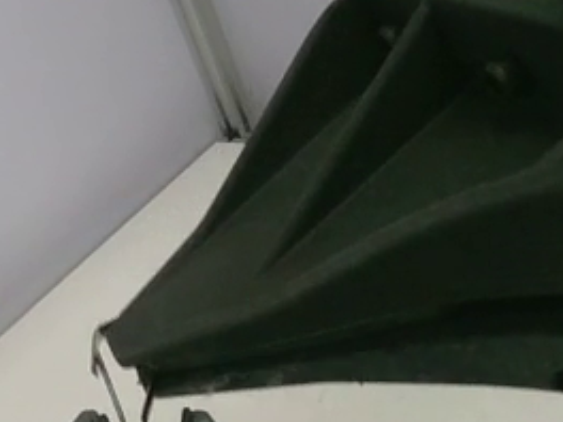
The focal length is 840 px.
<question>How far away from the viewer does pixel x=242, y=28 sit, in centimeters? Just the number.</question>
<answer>93.3</answer>
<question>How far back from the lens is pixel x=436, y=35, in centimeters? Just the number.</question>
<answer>13.5</answer>
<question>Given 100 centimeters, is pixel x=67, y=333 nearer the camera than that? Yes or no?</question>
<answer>yes</answer>
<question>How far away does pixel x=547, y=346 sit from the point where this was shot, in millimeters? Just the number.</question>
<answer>116</answer>
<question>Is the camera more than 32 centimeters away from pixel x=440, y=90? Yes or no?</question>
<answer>no</answer>
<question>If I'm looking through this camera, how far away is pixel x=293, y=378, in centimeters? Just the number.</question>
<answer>13.7</answer>
